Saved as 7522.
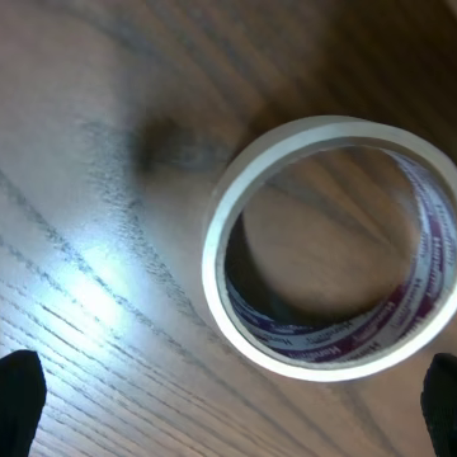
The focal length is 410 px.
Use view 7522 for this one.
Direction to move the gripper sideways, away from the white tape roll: left.
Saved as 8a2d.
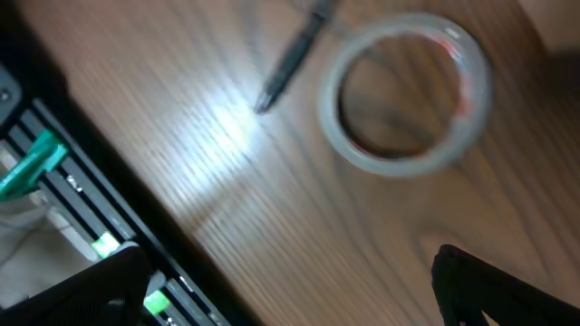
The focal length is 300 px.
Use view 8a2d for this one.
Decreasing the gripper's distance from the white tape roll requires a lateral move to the right.
